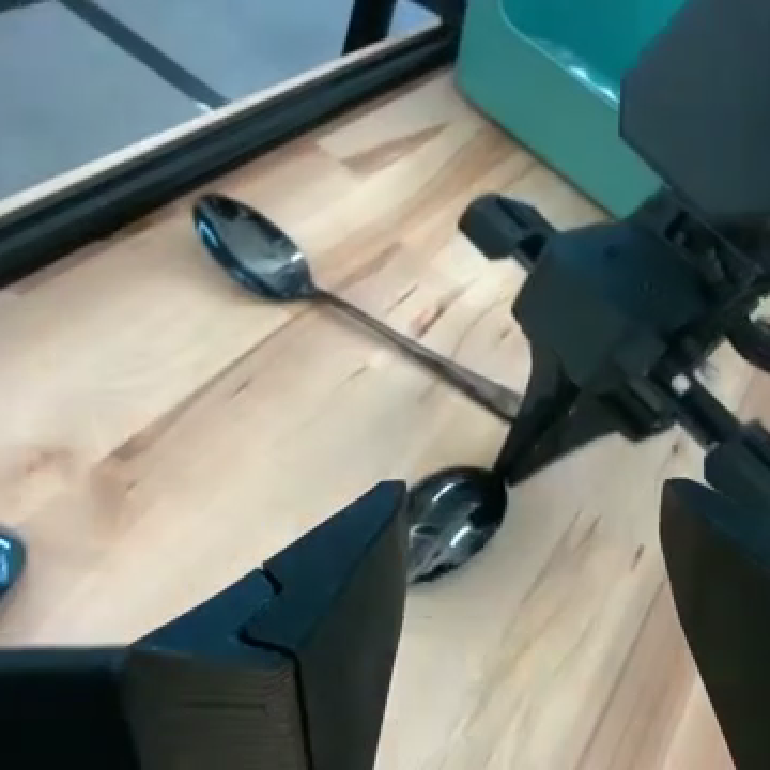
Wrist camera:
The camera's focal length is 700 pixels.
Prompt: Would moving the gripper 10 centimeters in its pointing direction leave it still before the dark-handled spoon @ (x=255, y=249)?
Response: yes

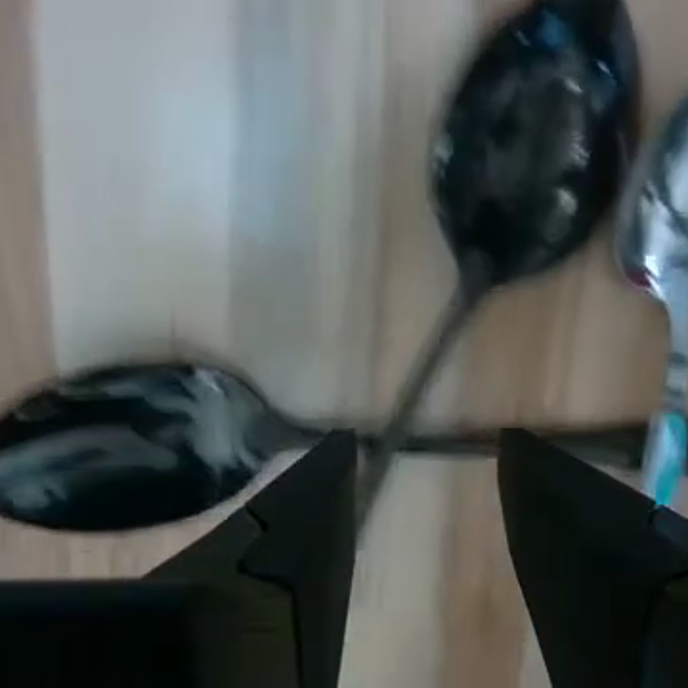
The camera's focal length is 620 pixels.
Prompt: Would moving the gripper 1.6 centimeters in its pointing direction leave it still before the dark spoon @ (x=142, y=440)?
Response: yes

